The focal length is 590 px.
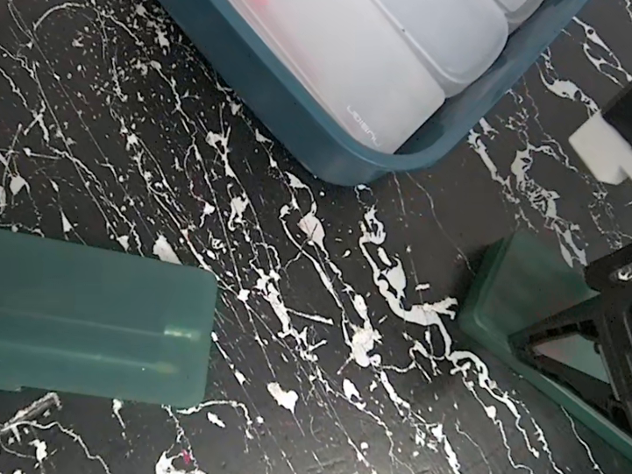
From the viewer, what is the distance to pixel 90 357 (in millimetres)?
272

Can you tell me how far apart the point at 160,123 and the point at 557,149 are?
0.960 ft

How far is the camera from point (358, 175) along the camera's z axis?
325mm

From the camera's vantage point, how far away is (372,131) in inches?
13.13

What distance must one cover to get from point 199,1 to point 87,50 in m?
0.083

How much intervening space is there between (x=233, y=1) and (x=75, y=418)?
0.224 meters

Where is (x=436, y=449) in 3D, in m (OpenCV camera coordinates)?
(0.070, 0.120, 0.356)

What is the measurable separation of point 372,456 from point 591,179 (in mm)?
265

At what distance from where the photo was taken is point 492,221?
0.419 metres

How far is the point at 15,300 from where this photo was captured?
0.265 meters

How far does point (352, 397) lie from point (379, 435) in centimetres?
2.6

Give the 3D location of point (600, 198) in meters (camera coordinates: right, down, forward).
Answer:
(0.206, -0.026, 0.463)

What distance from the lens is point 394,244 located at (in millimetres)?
385

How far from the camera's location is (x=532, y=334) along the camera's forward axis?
33.1 centimetres

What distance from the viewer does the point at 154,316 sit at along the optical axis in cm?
28.9

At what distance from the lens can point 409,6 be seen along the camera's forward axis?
1.233 ft

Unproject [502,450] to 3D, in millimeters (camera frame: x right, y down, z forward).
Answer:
(113, 125, 373)

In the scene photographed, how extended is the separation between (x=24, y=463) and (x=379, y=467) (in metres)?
0.192
